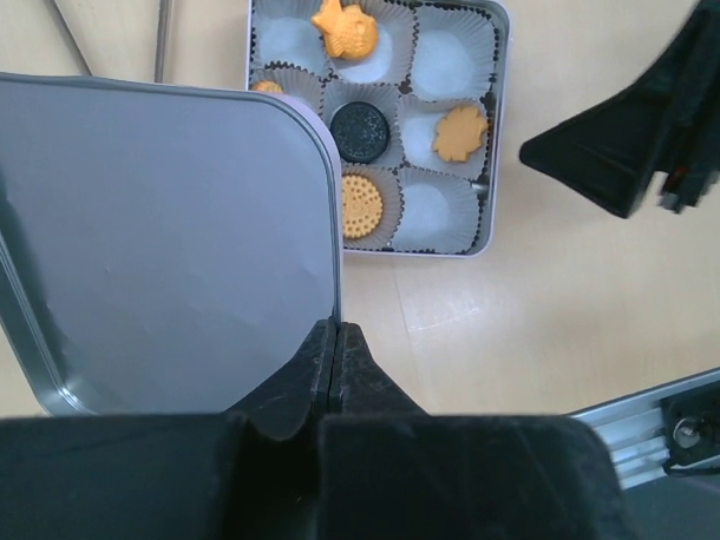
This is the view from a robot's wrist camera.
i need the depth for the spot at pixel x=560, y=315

about 42.7 cm

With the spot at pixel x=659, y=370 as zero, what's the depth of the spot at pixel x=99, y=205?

about -29.7 cm

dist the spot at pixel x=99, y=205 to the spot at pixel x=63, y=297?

about 4.6 cm

